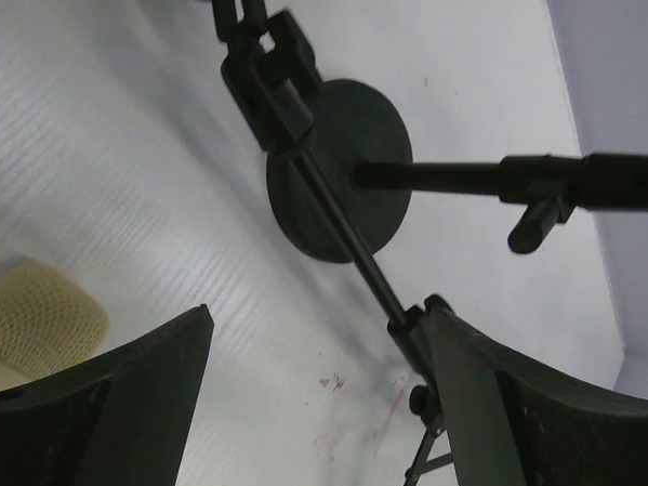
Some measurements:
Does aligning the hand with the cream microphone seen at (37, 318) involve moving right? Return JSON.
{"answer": false}
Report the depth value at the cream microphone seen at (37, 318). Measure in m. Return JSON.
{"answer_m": 0.143}
